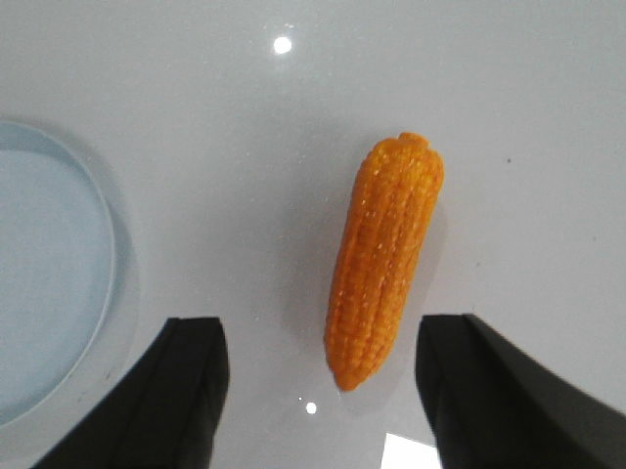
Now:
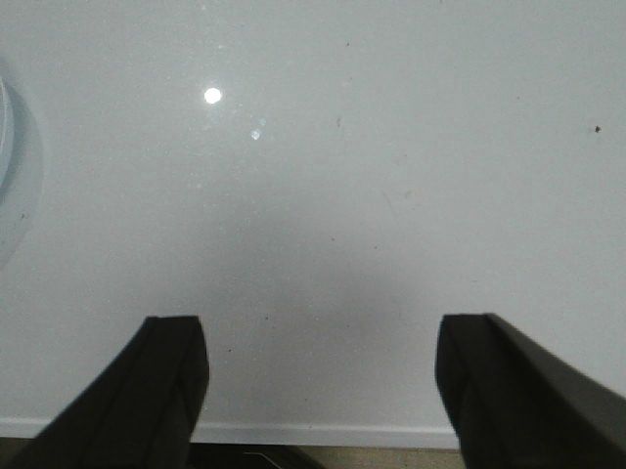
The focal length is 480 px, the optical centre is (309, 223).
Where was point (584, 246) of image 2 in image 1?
out of view
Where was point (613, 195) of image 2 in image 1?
out of view
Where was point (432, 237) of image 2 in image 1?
out of view
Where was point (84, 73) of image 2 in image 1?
[193, 227]
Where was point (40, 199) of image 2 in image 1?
[129, 362]
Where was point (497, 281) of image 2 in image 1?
out of view
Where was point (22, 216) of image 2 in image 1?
[109, 376]
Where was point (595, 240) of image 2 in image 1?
out of view
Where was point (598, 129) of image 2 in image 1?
out of view
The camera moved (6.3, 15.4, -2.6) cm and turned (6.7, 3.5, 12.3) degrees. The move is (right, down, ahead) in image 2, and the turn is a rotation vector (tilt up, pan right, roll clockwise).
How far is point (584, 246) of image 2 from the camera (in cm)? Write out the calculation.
In image 1: out of view, so can't triangulate
Estimated depth ≈ 27.0 cm
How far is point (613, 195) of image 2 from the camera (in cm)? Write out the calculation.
In image 1: out of view, so can't triangulate
Estimated depth ≈ 27.7 cm
